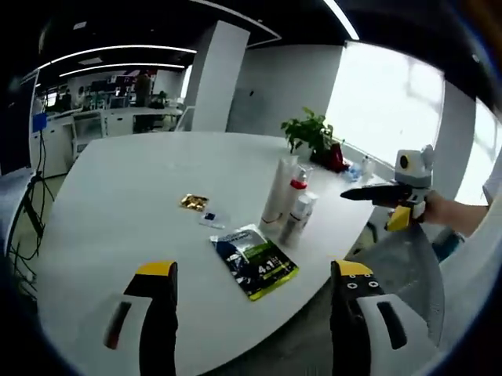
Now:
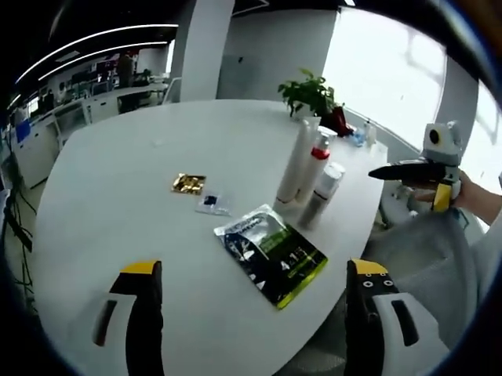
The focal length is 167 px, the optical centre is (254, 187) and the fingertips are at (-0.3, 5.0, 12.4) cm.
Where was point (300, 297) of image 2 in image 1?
[271, 294]
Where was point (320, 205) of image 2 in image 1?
[295, 225]
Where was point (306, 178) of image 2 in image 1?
[287, 205]
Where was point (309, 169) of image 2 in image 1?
[289, 197]
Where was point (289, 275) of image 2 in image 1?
[264, 277]
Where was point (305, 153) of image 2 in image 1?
[285, 184]
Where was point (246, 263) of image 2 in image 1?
[231, 263]
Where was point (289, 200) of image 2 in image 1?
[271, 220]
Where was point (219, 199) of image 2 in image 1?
[217, 217]
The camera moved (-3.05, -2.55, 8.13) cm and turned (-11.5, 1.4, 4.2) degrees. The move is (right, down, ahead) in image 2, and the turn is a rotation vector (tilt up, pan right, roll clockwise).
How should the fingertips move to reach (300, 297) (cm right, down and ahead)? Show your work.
Match in image 1: (271, 294)
Lens distortion: large, but it mostly cancels out here
Without the rotation = (271, 294) rotated by (11.5, -1.4, -4.2) degrees = (271, 250)
Parallax in y = 250 - 297 = -47 px
Pixels from centre = 250 - 187 = 63 px
Depth = (focal length · move down - pixels from centre · move ahead) / parallax = (167 · (-2.55) - 63 · 8.13) / (-47) = (-425.85 - 512.19) / (-47) = -938.04 / (-47) = 20.0 cm
Right of the camera ≈ 6.7 cm
Down from the camera ≈ 16.2 cm
Offset = (right, down, depth) - fingertips = (6.7, 16.2, 20.0) - (-0.3, 5.0, 12.4) = (7.0, 11.2, 7.6) cm
Is that point where the fingertips would close? no
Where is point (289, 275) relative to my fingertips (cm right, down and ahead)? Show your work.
Match in image 1: (264, 277)
Lens distortion: large, but it mostly cancels out here
Without the rotation = (264, 277) rotated by (11.5, -1.4, -4.2) degrees = (264, 237)
Parallax in y = 237 - 275 = -38 px
Pixels from centre = 237 - 187 = 50 px
Depth = (focal length · move down - pixels from centre · move ahead) / parallax = (167 · (-2.55) - 50 · 8.13) / (-38) = (-425.85 - 406.5) / (-38) = -832.35 / (-38) = 21.9 cm
Right of the camera ≈ 5.1 cm
Down from the camera ≈ 13.0 cm
Offset = (right, down, depth) - fingertips = (5.1, 13.0, 21.9) - (-0.3, 5.0, 12.4) = (5.4, 8.0, 9.5) cm
Is that point where the fingertips would close? no
